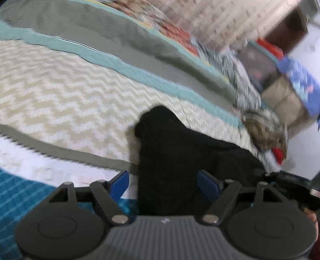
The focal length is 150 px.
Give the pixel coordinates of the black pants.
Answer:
(178,158)

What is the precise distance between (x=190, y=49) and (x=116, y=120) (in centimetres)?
70.9

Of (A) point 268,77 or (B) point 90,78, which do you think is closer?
(B) point 90,78

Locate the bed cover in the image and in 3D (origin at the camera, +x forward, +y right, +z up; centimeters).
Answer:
(58,94), at (22.1, -17.9, 6.4)

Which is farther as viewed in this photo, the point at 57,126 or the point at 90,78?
the point at 90,78

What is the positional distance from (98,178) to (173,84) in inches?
17.18

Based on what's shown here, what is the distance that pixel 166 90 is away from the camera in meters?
0.474

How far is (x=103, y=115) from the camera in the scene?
26.1 centimetres

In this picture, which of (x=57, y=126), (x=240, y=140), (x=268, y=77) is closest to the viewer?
(x=57, y=126)

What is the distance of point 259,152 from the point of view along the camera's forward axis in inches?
23.66

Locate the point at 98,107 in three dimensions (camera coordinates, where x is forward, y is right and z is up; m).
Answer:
(0.263, -0.113, 0.041)

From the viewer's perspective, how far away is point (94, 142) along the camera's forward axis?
0.214m

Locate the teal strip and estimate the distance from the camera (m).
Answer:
[124, 67], 0.423 m

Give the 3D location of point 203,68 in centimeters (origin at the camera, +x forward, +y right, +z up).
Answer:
(69.0, 21.4, 30.3)

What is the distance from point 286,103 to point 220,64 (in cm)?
60.8

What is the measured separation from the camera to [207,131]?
436mm

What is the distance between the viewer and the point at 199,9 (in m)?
1.002

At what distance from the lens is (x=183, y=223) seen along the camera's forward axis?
0.054 m

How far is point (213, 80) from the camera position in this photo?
2.358 ft

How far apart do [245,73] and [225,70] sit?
0.559 feet
